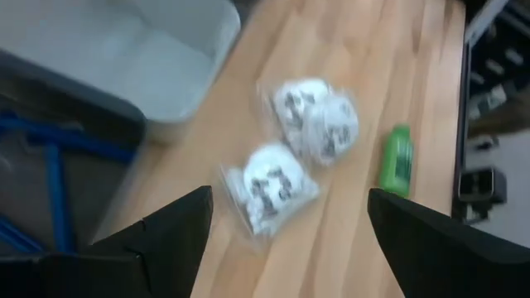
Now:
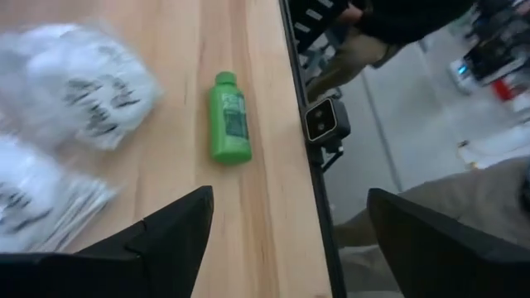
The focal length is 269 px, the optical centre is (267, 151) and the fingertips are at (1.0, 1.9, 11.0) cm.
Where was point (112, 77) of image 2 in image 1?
[344, 125]
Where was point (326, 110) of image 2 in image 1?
[485, 178]
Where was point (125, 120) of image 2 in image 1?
[340, 151]
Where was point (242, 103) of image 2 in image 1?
[411, 154]
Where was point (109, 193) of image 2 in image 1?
[317, 191]
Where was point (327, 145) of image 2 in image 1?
[475, 204]
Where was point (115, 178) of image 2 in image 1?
[320, 184]
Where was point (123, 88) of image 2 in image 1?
[347, 133]
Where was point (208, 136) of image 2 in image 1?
[378, 173]
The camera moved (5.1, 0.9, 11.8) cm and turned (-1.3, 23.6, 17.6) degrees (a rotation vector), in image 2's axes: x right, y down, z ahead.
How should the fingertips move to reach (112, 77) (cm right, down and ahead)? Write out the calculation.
Match in image 1: (344, 125)
Lens distortion: small
Without the rotation = (344, 125) rotated by (1.3, -23.6, -17.6) degrees = (221, 115)
Disparity in x = 221 − 112 = 109 px
Pixels from centre = 221 − 267 = -46 px
Depth = (focal length × move right − pixels from centre × move ahead) / disparity = (269 × 5.1 − (-46) × 11.8) / 109 = (1371.9 − (-542.8)) / 109 = 1914.7 / 109 = 17.6 cm
Right of the camera = (x − centre x) × depth / focal length = (112 − 267) × 17.6 / 269 = -10.1 cm
Down from the camera = (y − centre y) × depth / focal length = (77 − 151) × 17.6 / 269 = -4.8 cm
From the fingertips = (right, down, depth) − fingertips = (-10.1, -4.8, 17.6) − (1.0, 1.9, 11.0) = (-11.1, -6.7, 6.6) cm
If I closed now, would that point be between the fingertips? no
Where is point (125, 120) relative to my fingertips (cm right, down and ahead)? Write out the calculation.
Match in image 1: (340, 151)
Lens distortion: small
Without the rotation = (340, 151) rotated by (1.3, -23.6, -17.6) degrees = (225, 140)
Disparity in x = 225 − 125 = 100 px
Pixels from centre = 225 − 267 = -42 px
Depth = (focal length × move right − pixels from centre × move ahead) / disparity = (269 × 5.1 − (-42) × 11.8) / 100 = (1371.9 − (-495.6)) / 100 = 1867.5 / 100 = 18.7 cm
Right of the camera = (x − centre x) × depth / focal length = (125 − 267) × 18.7 / 269 = -9.9 cm
Down from the camera = (y − centre y) × depth / focal length = (120 − 151) × 18.7 / 269 = -2.2 cm
From the fingertips = (right, down, depth) − fingertips = (-9.9, -2.2, 18.7) − (1.0, 1.9, 11.0) = (-10.9, -4.1, 7.7) cm
If I closed now, would that point be between the fingertips? no
